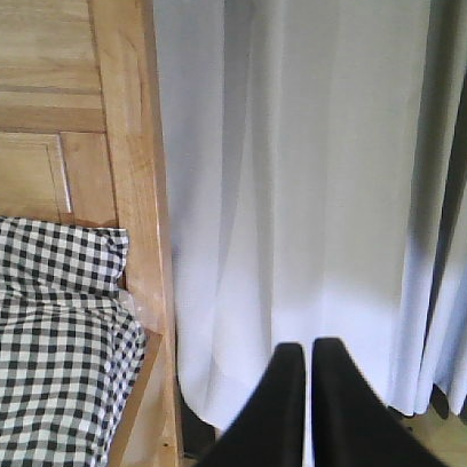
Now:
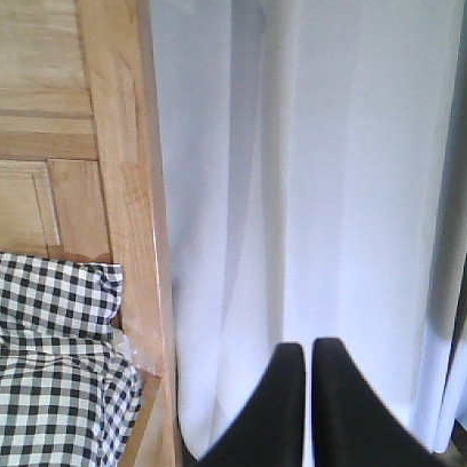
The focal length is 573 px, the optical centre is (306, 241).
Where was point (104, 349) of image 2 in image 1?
[112, 304]
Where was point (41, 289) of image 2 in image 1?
[54, 249]
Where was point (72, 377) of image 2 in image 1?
[85, 322]
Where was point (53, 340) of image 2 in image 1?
[66, 295]
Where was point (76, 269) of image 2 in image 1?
[85, 233]
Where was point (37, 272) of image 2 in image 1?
[50, 235]
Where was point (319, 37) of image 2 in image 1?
[303, 22]
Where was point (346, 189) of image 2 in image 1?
[329, 162]
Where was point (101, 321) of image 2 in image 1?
[108, 279]
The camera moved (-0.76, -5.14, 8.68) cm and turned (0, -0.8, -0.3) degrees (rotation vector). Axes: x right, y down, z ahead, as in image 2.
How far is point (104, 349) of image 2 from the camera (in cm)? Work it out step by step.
In image 1: (112, 304)
Lens distortion: small
Without the rotation = (112, 304) rotated by (0, 0.8, 0.3) degrees = (121, 303)
Disparity in y = 303 - 349 = -46 px
Pixels from centre = 303 - 241 = 62 px
Depth = (focal length · move down - pixels from centre · move ahead) / disparity = (573 · (-5.14) - 62 · 8.68) / (-46) = (-2945.22 - 538.16) / (-46) = -3483.38 / (-46) = 75.7 cm
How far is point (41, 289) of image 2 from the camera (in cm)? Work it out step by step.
In image 1: (54, 249)
Lens distortion: small
Without the rotation = (54, 249) rotated by (0, 0.8, 0.3) degrees = (63, 248)
Disparity in y = 248 - 289 = -41 px
Pixels from centre = 248 - 241 = 7 px
Depth = (focal length · move down - pixels from centre · move ahead) / disparity = (573 · (-5.14) - 7 · 8.68) / (-41) = (-2945.22 - 60.76) / (-41) = -3005.98 / (-41) = 73.3 cm
